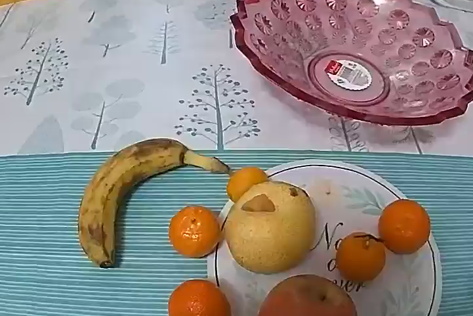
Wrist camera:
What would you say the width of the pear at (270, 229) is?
7.2 cm
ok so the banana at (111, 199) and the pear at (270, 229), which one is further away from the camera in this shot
the banana
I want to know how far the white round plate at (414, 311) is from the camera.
30.7 cm
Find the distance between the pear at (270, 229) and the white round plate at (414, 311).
14.6 cm
